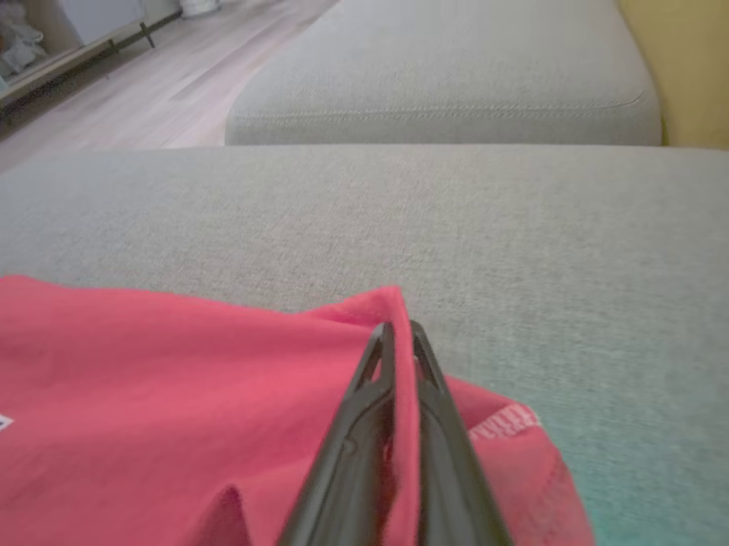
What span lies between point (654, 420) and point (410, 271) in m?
0.12

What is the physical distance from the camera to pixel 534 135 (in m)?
0.40

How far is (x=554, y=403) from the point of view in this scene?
12.8cm

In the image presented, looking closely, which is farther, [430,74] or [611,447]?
[430,74]

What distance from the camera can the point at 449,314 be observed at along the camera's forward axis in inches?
6.50

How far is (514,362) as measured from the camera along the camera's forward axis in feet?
0.47

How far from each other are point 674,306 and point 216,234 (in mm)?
250

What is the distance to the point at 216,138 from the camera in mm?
1342

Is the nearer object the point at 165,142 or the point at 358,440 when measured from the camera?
the point at 358,440

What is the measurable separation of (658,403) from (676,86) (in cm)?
45.2

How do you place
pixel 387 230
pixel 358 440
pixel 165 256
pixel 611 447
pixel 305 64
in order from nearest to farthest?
pixel 358 440, pixel 611 447, pixel 387 230, pixel 165 256, pixel 305 64

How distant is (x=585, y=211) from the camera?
20.1 centimetres

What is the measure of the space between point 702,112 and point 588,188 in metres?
0.28

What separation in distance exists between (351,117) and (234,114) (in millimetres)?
177

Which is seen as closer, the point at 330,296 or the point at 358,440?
the point at 358,440

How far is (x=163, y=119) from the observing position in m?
1.57

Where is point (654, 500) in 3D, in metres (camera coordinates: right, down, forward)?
(0.090, 0.071, 0.102)

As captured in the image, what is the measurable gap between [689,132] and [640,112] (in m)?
0.06

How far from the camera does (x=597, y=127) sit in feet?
1.26

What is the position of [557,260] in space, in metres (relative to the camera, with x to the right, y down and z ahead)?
(0.094, -0.006, 0.176)

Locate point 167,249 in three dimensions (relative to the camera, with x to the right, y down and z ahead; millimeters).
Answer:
(-124, -15, 246)

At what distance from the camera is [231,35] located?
2.38m

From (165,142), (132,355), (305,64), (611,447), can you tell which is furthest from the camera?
(165,142)
